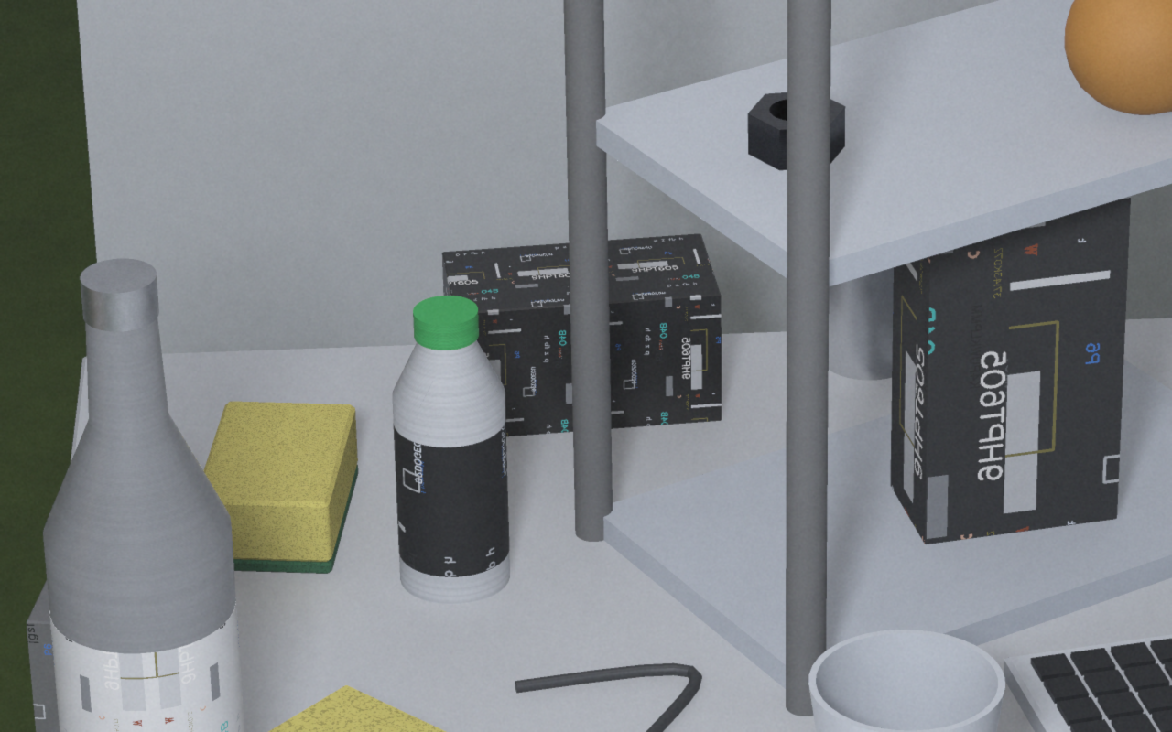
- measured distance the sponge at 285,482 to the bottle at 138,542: 0.36 metres
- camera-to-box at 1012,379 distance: 2.14 metres
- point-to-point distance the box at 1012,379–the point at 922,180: 0.14 metres
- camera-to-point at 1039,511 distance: 2.18 metres
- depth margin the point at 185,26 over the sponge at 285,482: 0.38 metres
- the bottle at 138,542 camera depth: 1.82 metres
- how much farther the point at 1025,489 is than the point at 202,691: 0.31 metres
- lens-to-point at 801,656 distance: 2.05 metres
